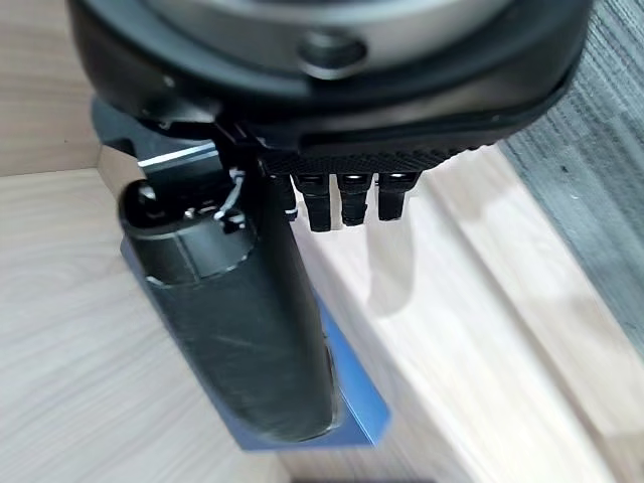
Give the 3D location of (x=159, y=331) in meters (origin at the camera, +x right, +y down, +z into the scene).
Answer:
(-0.194, 0.094, 0.367)

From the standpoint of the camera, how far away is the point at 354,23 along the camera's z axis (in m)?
0.039

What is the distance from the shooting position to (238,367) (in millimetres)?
67

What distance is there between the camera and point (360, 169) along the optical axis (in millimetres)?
72

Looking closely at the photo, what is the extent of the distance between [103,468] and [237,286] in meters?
0.351

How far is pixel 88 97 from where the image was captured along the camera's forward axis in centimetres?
32.0

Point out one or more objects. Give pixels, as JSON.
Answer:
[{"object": "shelf", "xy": [473, 333]}]

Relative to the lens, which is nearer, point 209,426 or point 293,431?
point 293,431

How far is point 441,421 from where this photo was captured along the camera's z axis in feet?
0.766

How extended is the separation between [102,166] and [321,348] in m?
0.451

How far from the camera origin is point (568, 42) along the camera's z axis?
1.70 inches

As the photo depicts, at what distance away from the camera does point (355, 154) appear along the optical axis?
62 millimetres

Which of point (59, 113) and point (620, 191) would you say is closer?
point (59, 113)

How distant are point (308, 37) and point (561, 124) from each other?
0.617 meters

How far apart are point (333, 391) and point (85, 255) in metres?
0.389

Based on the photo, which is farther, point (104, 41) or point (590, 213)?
point (590, 213)

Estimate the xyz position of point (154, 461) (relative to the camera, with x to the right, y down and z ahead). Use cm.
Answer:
(-16.8, 21.0, 30.8)

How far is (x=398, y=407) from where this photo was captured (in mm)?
249
